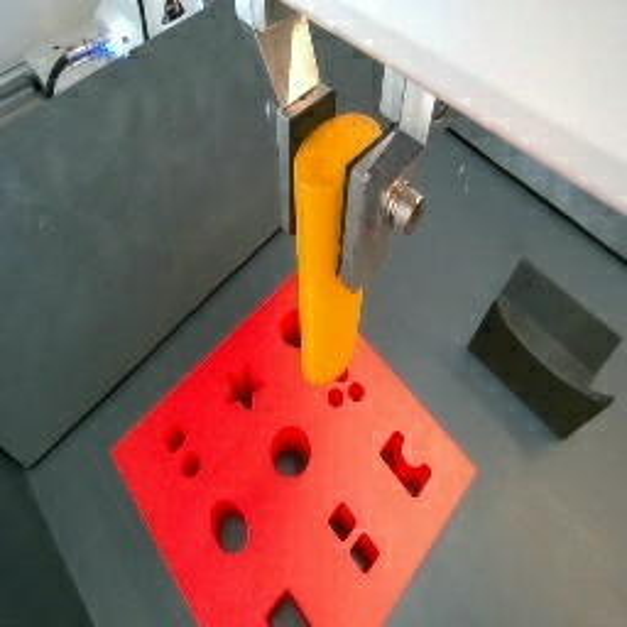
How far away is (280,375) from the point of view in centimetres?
37.1

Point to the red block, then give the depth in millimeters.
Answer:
[341,442], 345 millimeters

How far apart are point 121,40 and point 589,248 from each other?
0.686 meters

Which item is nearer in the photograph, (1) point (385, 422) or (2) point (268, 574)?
(2) point (268, 574)

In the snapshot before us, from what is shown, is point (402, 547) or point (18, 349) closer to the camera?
point (402, 547)

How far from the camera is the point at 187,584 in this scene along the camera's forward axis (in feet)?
0.974

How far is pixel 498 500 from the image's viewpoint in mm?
374

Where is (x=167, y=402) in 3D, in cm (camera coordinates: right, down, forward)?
(-12.9, 6.1, 35.7)

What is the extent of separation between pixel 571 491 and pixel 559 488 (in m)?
0.012

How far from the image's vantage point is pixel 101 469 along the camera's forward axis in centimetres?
37.9

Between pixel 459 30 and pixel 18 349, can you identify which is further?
pixel 18 349

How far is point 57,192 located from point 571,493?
0.550 metres

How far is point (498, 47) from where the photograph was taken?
0.212 ft

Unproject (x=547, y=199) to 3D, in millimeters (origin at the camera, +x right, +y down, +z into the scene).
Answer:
(342, -124, 538)

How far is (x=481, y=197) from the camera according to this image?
0.546 m

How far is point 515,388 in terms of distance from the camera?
0.416 metres

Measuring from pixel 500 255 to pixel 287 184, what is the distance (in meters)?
0.447

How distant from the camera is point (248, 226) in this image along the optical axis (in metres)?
0.480
